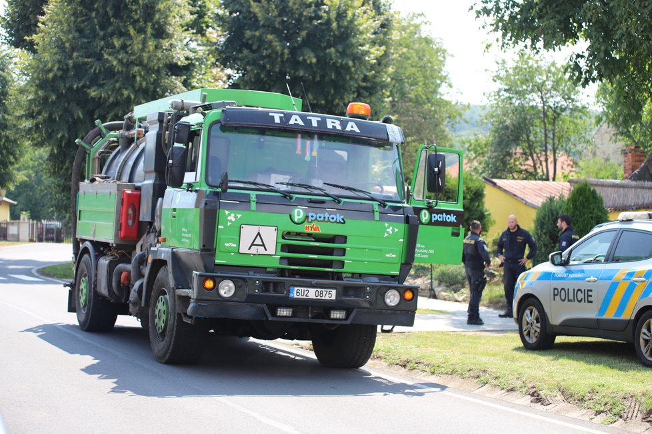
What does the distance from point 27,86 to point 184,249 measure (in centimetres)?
2045

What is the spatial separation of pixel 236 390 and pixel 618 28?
9894 mm

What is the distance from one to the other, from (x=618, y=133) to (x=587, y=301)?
445 inches

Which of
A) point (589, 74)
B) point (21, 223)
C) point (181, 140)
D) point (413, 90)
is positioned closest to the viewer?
point (181, 140)

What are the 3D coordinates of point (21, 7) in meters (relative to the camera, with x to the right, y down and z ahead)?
(-11.34, -7.81, 33.12)

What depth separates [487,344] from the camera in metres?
12.5

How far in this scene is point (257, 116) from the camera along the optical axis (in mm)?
9781

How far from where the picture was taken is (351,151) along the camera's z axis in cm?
1005

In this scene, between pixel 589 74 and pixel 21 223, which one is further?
pixel 21 223

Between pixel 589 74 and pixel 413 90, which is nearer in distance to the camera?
pixel 589 74

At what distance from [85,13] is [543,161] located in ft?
120

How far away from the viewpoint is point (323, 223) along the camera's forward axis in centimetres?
946

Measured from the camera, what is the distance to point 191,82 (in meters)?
29.2

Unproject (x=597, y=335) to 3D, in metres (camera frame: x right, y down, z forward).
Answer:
(3.37, 1.48, 11.06)

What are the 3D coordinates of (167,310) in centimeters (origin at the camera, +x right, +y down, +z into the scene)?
(-183, 108, 1021)

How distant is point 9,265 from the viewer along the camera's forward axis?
35.4 m

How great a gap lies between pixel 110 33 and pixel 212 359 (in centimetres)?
1901

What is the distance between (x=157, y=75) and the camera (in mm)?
28109

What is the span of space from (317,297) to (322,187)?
1223 millimetres

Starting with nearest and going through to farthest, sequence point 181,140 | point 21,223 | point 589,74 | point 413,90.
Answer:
point 181,140
point 589,74
point 413,90
point 21,223

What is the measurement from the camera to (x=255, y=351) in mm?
12438

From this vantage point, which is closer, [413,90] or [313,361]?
[313,361]

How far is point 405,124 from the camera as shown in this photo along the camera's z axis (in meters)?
57.4
